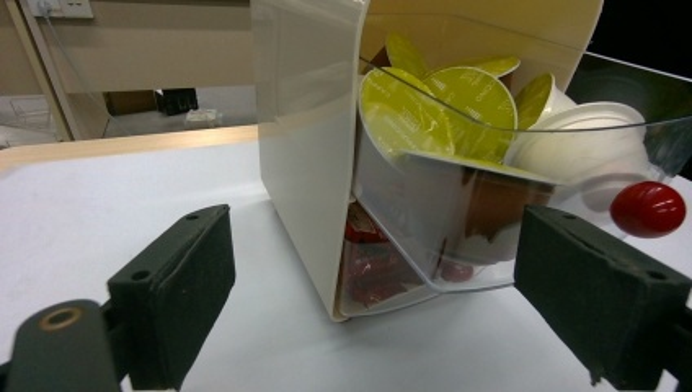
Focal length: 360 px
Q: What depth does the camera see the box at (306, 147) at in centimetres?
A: 18.6
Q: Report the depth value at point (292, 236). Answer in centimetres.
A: 24.6
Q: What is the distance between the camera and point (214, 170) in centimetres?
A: 35.7
